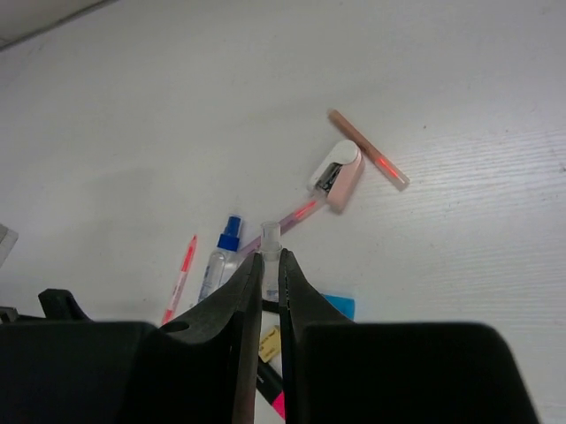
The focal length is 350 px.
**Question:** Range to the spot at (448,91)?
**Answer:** Somewhere near 35.1 cm.

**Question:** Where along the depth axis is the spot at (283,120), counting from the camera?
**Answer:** About 41.2 cm.

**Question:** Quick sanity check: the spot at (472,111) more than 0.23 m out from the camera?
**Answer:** yes

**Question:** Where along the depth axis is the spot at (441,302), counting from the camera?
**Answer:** Looks like 31.7 cm.

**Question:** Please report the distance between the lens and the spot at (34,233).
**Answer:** Close to 53.0 cm.

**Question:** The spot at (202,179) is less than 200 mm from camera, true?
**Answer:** no

